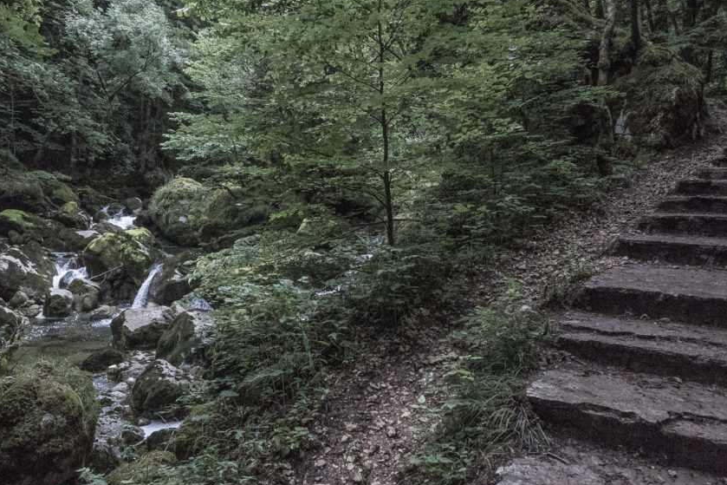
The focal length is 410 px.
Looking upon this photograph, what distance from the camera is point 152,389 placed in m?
6.28

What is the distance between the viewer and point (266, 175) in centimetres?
475

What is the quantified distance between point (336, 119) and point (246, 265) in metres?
2.12

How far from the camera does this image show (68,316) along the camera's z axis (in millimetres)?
11571

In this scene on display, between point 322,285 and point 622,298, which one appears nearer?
point 622,298

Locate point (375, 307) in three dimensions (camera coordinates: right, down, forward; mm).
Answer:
(143, 762, 4692)

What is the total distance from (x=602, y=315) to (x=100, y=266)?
1463 cm

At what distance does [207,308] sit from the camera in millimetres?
9417

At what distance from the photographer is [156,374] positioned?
21.4 feet

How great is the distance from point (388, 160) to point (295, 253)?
5.30ft

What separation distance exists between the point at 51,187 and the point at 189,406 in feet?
58.4

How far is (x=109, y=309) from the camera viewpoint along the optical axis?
1180 cm

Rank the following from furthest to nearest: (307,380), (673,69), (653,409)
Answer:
(673,69) → (307,380) → (653,409)

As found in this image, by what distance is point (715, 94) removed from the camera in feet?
43.3

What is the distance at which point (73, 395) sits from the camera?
478cm

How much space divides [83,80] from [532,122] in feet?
68.0

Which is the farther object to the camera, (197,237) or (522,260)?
(197,237)

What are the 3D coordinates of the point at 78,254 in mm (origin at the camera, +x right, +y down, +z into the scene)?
(-10041, 453, 14491)

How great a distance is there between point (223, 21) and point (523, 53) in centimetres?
491

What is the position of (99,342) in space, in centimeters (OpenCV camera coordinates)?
(-628, 239, 967)

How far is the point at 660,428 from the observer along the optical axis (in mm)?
2438

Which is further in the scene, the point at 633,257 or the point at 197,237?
the point at 197,237

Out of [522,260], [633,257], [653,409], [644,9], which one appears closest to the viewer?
[653,409]
